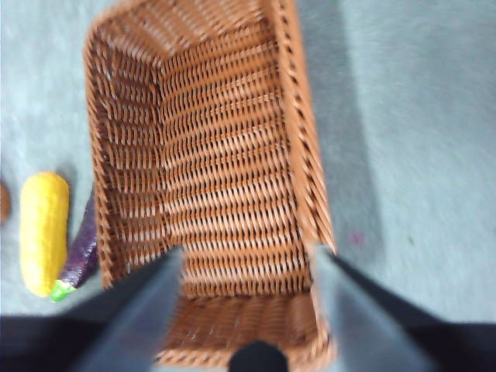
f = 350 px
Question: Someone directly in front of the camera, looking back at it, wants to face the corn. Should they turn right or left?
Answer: right

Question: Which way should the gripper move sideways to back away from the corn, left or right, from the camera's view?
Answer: right

